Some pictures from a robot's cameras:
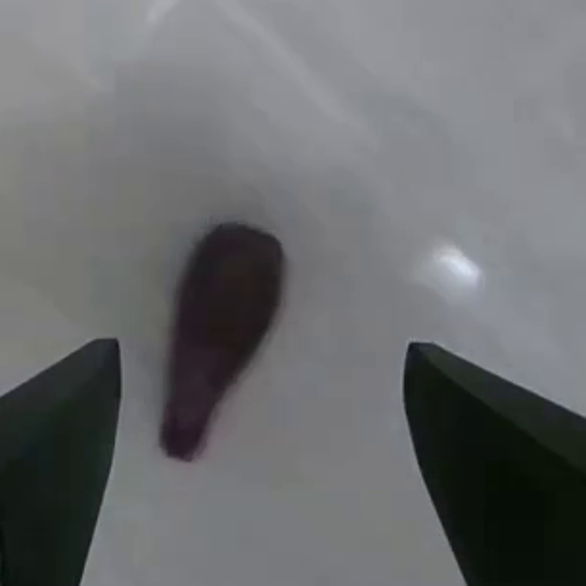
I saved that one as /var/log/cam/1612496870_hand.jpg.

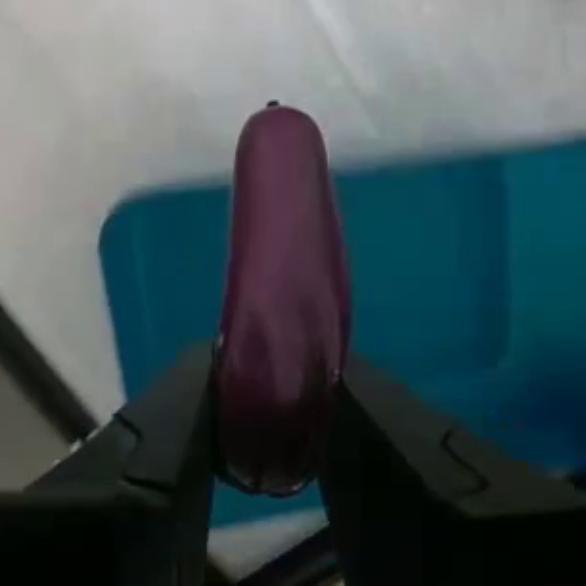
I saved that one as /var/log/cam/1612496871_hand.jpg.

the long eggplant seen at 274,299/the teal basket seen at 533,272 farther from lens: the teal basket
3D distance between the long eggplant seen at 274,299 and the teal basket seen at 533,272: 24 centimeters
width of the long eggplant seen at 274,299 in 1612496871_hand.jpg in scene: 2 centimeters
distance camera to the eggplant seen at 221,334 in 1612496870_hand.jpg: 14 centimeters
